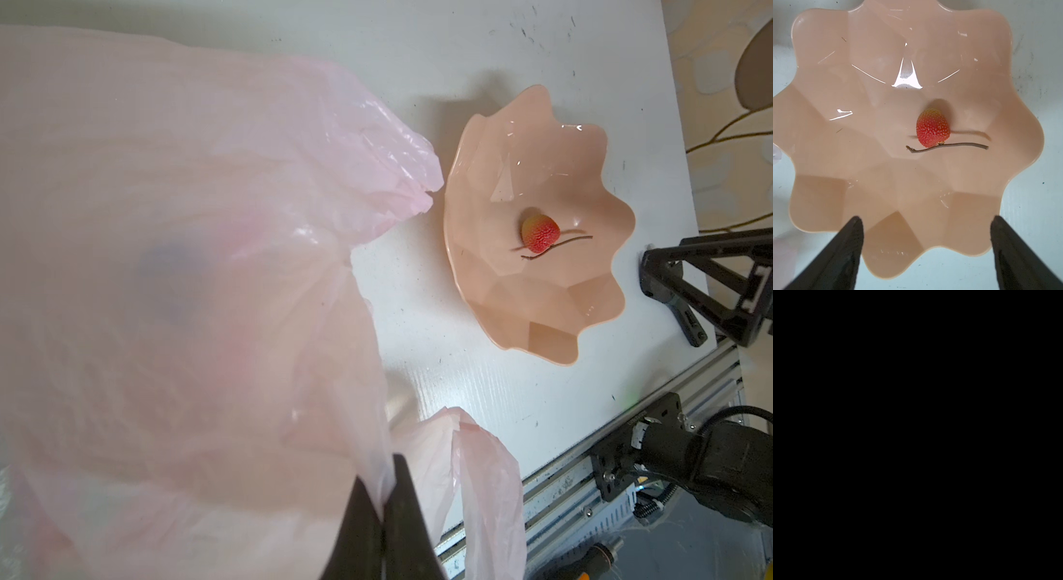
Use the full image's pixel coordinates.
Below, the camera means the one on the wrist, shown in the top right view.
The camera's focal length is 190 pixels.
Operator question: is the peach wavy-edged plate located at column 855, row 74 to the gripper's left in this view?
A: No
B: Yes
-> B
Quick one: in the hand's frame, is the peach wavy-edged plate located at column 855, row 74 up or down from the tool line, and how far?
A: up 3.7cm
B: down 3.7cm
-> A
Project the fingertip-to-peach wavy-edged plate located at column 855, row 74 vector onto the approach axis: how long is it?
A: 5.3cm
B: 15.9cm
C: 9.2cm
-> B
